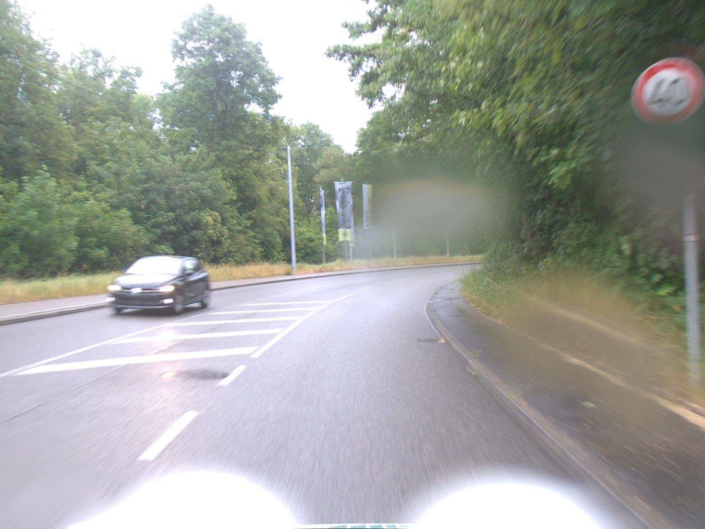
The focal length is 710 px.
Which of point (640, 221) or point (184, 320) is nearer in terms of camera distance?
point (640, 221)

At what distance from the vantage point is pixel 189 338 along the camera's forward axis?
12.9m

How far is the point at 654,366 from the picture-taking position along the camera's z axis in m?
7.44

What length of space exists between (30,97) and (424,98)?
31.9 m

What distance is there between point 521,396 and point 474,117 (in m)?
5.38

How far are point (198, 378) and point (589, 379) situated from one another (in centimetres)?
470

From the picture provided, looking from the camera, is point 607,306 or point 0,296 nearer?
point 607,306

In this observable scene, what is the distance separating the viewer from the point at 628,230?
36.9 ft

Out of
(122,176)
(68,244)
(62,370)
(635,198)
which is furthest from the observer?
(122,176)

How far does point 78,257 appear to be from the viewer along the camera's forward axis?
109 feet

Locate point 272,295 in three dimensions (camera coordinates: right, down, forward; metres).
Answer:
(-3.02, 1.11, 26.65)

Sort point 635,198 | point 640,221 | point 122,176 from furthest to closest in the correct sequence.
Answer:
point 122,176
point 640,221
point 635,198

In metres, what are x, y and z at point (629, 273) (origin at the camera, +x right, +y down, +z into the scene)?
(4.74, 0.16, 12.23)

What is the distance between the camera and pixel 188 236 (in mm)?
41691

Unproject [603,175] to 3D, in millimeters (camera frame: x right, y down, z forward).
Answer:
(3912, -1316, 11098)

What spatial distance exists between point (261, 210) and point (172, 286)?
38.6 metres

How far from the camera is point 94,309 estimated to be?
19036mm

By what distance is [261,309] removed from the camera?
66.4 feet

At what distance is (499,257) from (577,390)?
61.0ft

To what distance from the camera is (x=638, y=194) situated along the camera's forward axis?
33.8 feet

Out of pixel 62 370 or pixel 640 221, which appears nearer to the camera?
pixel 62 370

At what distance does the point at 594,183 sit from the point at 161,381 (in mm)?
8105

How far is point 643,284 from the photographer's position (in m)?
10.8
